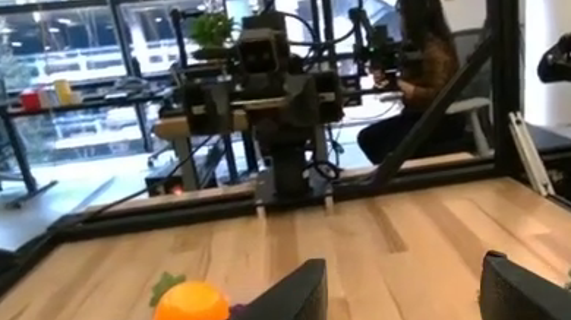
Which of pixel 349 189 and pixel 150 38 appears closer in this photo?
pixel 349 189

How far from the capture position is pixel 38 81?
4.236 m

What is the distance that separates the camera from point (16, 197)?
13.343 feet

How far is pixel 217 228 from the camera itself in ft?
2.403

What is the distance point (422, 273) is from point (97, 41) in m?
4.185

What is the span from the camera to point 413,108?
7.399 feet

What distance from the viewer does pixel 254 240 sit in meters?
0.661

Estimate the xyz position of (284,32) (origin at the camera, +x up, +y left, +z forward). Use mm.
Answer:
(157, -2, 610)

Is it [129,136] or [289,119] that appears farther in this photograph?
[129,136]

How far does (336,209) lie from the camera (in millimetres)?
726

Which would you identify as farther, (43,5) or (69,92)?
(43,5)

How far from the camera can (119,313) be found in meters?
0.521

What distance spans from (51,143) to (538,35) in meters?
4.289

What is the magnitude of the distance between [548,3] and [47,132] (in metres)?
4.371

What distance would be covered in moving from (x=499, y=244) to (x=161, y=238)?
47.6cm

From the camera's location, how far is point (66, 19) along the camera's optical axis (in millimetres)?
4149

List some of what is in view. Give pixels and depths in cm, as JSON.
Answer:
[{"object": "produce", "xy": [183, 313], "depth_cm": 33.2}]

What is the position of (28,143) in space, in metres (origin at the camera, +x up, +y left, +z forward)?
(0.118, 2.081, 4.245)
